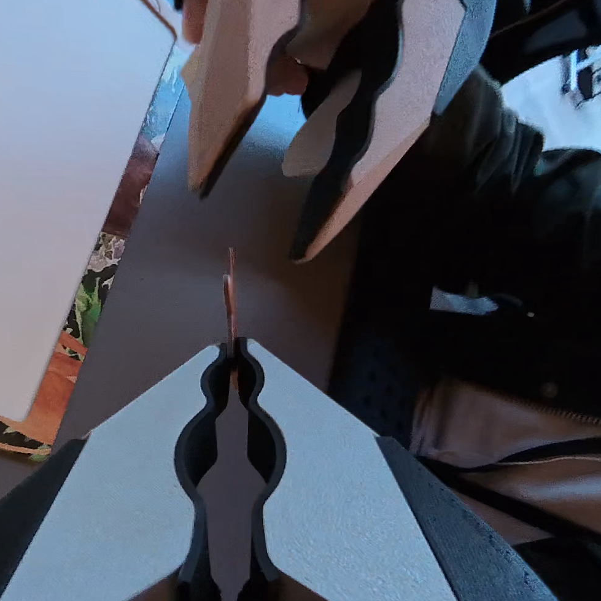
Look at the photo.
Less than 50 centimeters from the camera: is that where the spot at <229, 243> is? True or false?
True.
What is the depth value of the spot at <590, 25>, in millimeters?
Approximately 1270 millimeters.
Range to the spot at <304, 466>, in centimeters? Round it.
Approximately 9 centimeters.
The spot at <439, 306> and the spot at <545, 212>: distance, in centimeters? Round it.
Approximately 12 centimeters.
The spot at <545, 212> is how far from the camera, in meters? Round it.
Approximately 0.44 meters.
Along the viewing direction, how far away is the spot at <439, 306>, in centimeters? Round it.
Approximately 52 centimeters.
